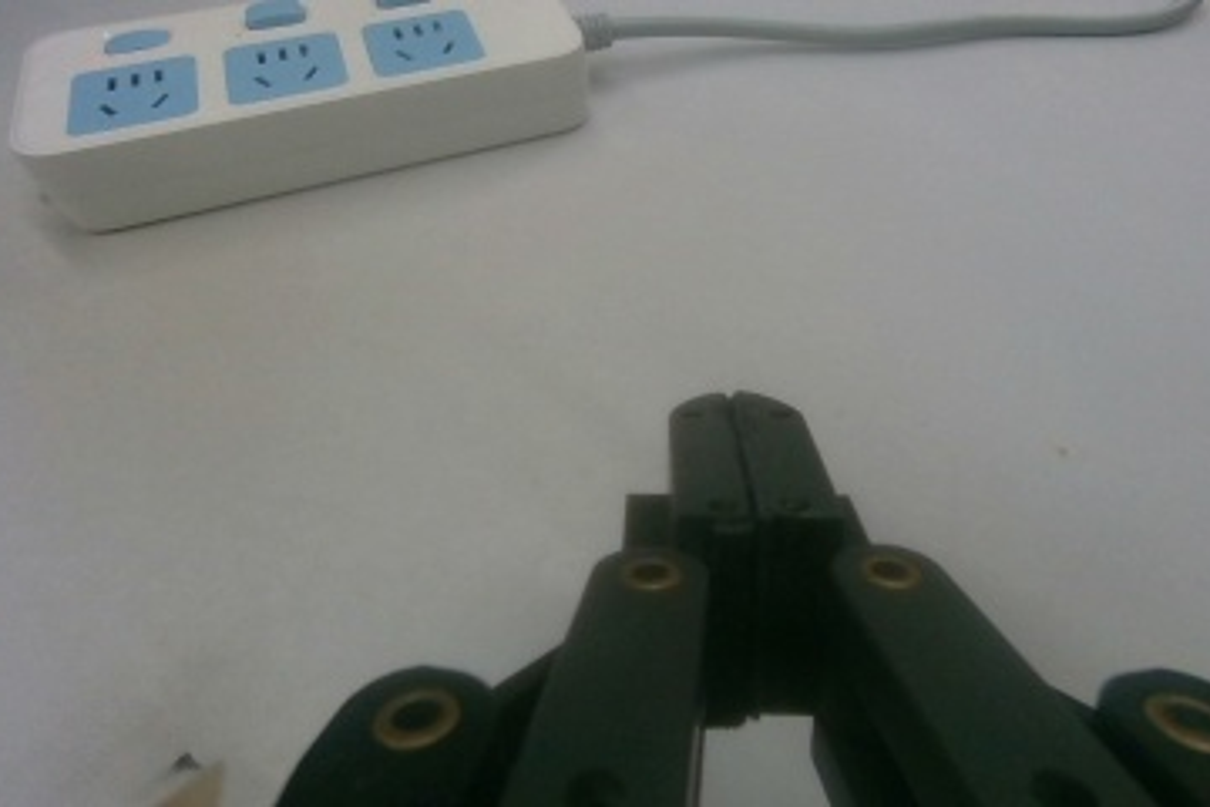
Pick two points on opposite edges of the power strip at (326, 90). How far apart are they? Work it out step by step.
True span ≈ 16.2 cm
Edges: (11, 143), (581, 48)
Apparent span = sqrt((581 - 11)^2 + (143 - 48)^2) = 578 px
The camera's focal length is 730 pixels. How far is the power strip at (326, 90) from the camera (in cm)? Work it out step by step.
Distance from the camera = focal length * true span / apparent span = 730 * 16.2 / 578 = 20.5 cm
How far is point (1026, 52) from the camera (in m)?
0.294
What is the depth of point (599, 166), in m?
0.244
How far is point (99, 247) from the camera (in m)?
0.217
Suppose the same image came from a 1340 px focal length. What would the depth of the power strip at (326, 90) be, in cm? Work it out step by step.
Distance from the camera = focal length * true span / apparent span = 1340 * 16.2 / 578 = 37.6 cm
